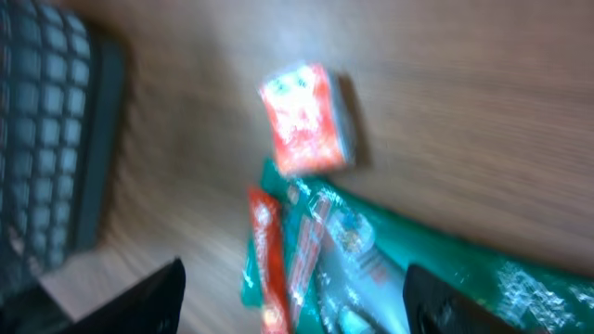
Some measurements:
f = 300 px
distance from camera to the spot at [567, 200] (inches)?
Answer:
6.5in.
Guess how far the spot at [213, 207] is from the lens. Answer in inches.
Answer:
12.1in.
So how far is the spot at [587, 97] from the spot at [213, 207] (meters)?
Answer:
0.291m.
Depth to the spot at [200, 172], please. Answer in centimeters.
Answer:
31.4cm.
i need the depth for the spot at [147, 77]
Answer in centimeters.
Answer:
35.2cm.
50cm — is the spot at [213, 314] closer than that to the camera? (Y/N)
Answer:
Y.
